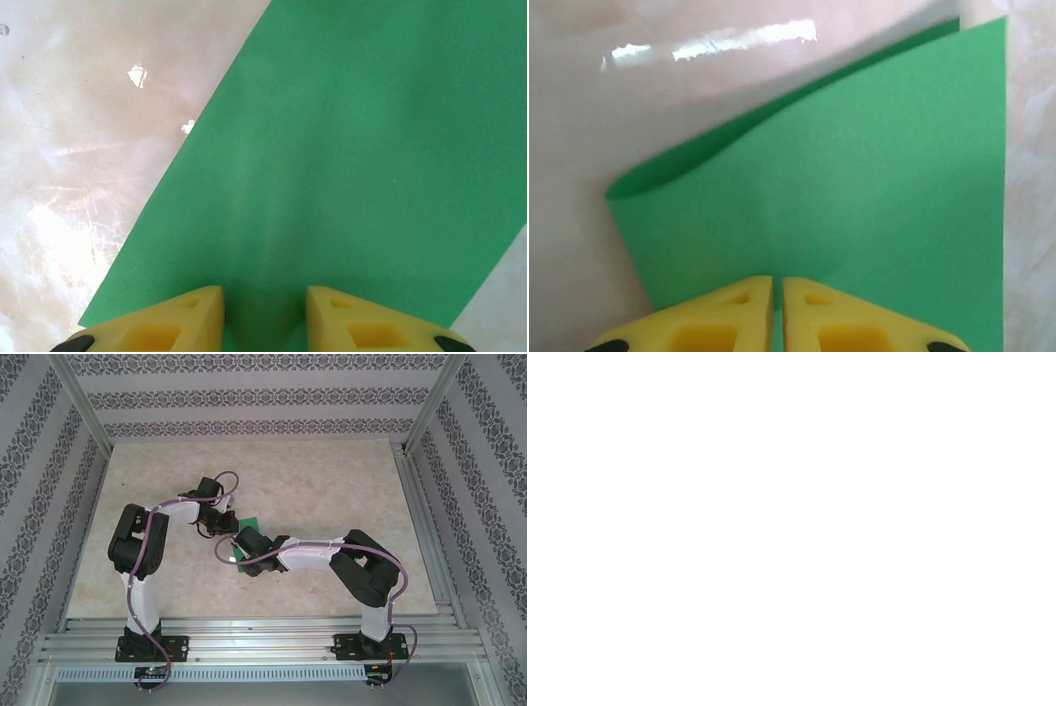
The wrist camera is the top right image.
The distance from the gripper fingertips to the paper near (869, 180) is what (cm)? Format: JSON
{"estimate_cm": 3.4}
